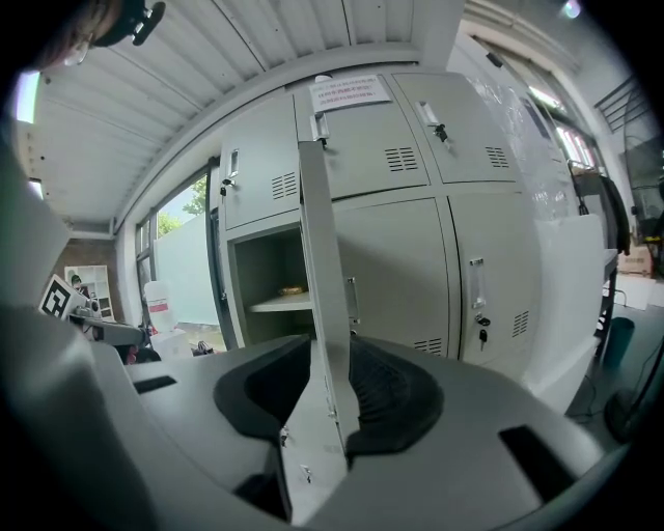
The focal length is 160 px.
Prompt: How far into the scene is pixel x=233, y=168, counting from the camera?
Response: 0.405 m.

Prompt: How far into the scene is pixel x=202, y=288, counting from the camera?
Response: 1.443 m.

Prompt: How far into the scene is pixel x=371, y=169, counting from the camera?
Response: 0.319 m.

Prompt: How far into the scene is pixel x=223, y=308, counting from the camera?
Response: 1.278 m.

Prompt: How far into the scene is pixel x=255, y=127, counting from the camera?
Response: 0.385 m.

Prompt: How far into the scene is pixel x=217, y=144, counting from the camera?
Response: 1.148 m.

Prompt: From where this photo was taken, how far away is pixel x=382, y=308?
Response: 0.325 m.

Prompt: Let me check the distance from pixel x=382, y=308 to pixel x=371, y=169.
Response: 0.312 m.

